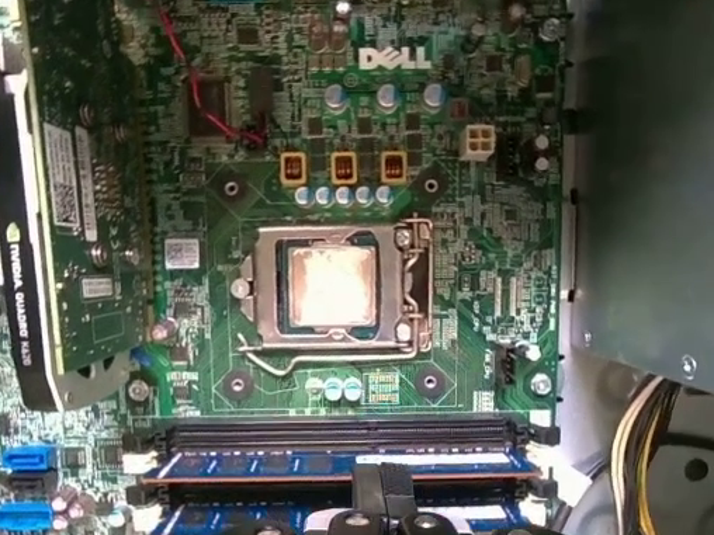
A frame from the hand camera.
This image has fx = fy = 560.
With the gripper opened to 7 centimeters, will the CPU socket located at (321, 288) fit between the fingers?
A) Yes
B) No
A
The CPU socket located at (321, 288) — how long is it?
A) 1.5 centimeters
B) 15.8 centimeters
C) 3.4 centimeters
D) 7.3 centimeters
D
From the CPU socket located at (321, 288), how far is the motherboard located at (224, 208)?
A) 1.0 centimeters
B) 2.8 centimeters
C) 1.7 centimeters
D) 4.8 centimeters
D
